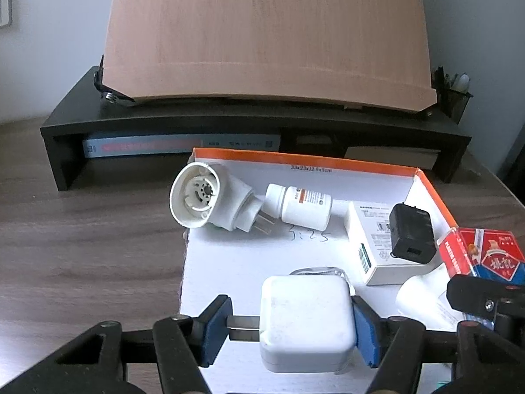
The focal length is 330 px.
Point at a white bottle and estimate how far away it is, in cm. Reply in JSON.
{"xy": [300, 206], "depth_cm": 26.7}
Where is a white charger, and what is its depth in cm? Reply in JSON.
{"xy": [307, 323], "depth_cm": 12.3}
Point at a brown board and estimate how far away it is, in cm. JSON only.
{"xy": [312, 15], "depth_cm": 30.4}
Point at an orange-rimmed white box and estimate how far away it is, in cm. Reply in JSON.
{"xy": [232, 264], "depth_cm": 24.6}
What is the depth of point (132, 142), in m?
0.32
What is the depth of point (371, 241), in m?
0.25
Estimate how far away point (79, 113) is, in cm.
24.9
